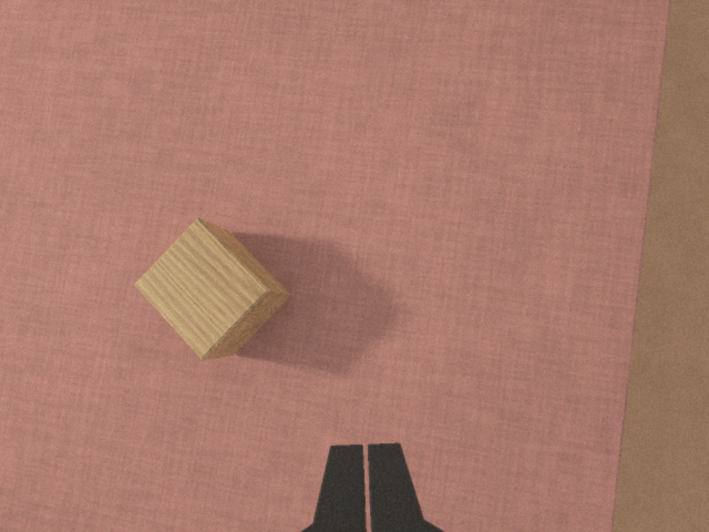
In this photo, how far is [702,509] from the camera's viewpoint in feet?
3.260

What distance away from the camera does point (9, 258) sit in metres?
0.351

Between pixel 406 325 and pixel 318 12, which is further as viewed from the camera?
pixel 318 12

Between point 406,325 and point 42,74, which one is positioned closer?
point 406,325

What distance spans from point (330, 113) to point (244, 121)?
5.7 cm

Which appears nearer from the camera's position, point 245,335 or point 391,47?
point 245,335

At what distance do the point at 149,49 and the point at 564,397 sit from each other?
1.130ft

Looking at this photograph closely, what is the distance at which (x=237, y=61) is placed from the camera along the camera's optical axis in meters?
0.342

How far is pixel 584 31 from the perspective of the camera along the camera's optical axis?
0.311 meters

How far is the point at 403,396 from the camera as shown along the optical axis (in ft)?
0.997

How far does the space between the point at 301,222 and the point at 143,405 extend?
0.498 ft

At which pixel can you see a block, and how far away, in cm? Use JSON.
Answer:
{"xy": [212, 290], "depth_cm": 27.8}

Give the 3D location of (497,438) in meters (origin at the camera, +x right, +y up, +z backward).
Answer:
(0.081, -0.097, -0.294)

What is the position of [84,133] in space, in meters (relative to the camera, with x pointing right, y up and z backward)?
(-0.183, 0.090, -0.353)

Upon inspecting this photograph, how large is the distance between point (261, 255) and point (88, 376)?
0.451 ft

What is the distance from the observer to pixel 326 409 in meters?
0.310

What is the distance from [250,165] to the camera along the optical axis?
13.12 inches

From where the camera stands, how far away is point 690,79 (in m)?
1.082
